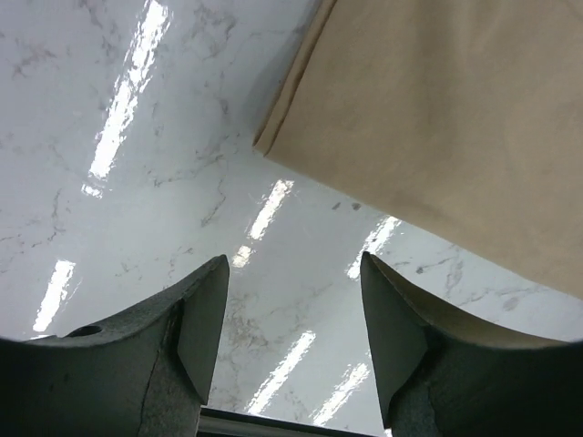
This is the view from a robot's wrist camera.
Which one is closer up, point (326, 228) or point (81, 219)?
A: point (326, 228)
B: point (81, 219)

B

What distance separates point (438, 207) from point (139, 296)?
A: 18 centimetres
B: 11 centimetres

A

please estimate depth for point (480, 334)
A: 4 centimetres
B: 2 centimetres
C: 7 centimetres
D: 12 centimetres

C

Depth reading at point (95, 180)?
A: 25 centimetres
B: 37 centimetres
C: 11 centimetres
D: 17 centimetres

D

